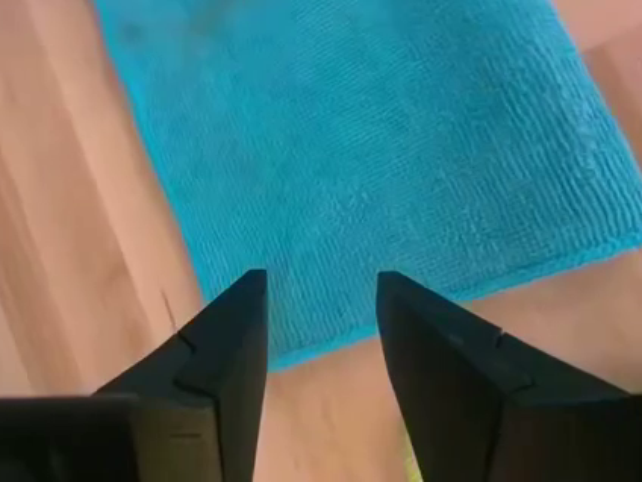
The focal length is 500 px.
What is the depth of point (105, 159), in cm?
21.0
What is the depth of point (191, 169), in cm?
19.1
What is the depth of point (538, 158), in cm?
14.4
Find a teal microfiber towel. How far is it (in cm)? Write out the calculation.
Position in the image: (379, 132)
Endpoints: (152, 161), (559, 22)
Size in pixels = √((559 - 152)² + (161 - 22)²) = 430 px
Real size ≈ 14.8 cm
Distance from the camera = focal length × real size / size in pixels = 500 × 14.8 / 430 = 17.2 cm
